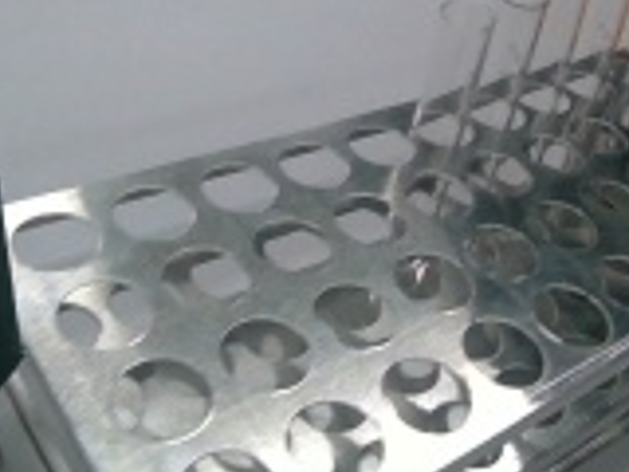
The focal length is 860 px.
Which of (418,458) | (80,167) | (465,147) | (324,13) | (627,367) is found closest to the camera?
(418,458)

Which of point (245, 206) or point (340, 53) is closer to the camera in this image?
point (245, 206)

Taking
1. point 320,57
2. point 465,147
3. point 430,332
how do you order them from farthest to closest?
1. point 320,57
2. point 465,147
3. point 430,332

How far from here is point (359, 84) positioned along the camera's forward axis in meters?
0.400

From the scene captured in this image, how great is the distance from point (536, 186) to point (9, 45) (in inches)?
9.75

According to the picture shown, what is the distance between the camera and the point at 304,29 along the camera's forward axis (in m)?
0.429

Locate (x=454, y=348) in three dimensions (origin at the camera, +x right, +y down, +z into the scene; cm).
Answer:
(3.1, 2.4, 18.6)

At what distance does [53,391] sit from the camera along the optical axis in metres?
0.162

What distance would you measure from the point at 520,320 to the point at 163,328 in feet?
0.263

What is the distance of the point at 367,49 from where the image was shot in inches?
16.81

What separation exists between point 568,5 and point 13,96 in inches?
8.66

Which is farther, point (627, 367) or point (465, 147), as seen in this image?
point (465, 147)

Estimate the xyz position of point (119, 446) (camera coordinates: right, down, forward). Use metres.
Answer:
(-0.034, 0.037, 0.156)

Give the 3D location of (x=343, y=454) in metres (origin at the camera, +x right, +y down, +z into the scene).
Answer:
(0.006, 0.041, 0.165)

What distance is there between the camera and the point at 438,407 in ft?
0.578

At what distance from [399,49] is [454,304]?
0.262 metres

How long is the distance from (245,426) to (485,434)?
48mm

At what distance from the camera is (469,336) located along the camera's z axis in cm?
19.2

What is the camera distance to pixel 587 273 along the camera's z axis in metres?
0.212

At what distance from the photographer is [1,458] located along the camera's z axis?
0.716 feet

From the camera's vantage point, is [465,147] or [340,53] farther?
[340,53]

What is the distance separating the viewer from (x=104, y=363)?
16.8cm

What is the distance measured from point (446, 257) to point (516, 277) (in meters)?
0.018
